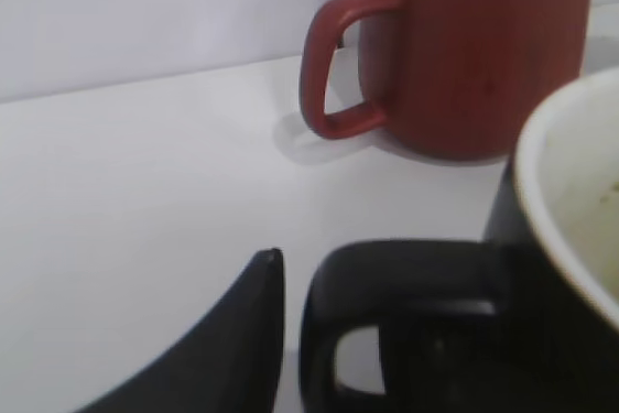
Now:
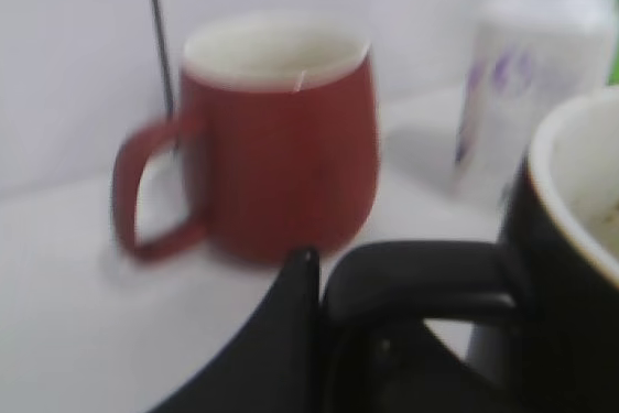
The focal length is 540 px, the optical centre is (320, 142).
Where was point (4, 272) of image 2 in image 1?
[190, 138]
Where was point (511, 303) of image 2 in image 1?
on the gripper
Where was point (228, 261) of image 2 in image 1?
[401, 151]
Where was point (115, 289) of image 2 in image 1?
[291, 163]
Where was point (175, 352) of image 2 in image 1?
[355, 227]
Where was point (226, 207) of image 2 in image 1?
[410, 91]
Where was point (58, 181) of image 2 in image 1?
[231, 64]
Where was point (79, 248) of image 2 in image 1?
[255, 124]
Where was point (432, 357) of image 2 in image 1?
on the gripper
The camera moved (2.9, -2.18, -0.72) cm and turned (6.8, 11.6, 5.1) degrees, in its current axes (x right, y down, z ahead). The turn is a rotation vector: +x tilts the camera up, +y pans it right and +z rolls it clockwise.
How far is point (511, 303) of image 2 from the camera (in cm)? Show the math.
In image 1: it moves with the camera, so can't triangulate
Depth ≈ 8.1 cm
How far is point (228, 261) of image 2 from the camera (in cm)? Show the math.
In image 1: (401, 151)
Lens distortion: small
Corrected for the turn = (401, 151) rotated by (-6.8, -11.6, -5.1) degrees = (295, 213)
Parallax in x = 295 − 228 = 67 px
Pixels from centre = 295 − 320 = -25 px
Depth = (focal length × move right − pixels from centre × move ahead) / parallax = (540 × 2.9 − (-25) × (-0.72)) / 67 = (1566 − 18) / 67 = 1548 / 67 = 23.1 cm
